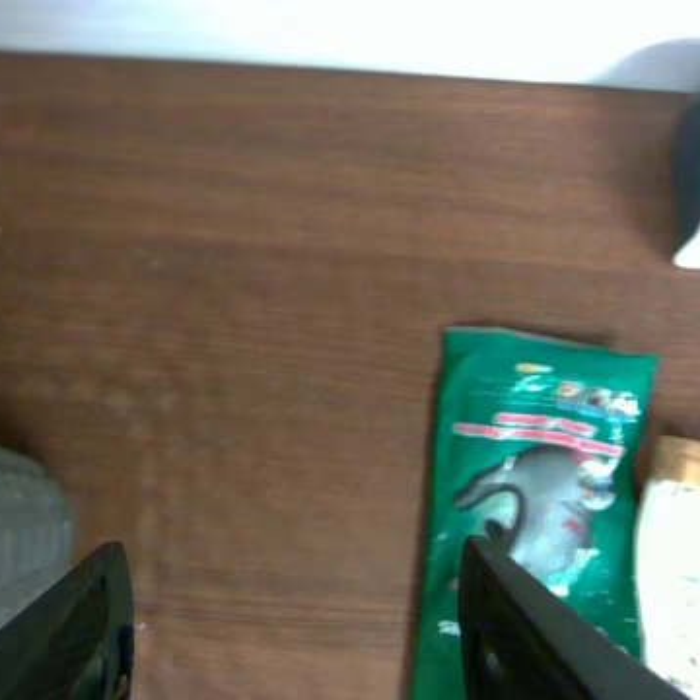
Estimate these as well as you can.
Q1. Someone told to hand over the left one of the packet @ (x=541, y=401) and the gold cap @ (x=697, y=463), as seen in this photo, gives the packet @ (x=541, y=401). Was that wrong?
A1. no

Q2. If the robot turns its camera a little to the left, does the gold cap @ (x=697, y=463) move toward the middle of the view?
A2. no

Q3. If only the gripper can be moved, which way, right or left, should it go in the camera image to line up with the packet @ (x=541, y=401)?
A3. right

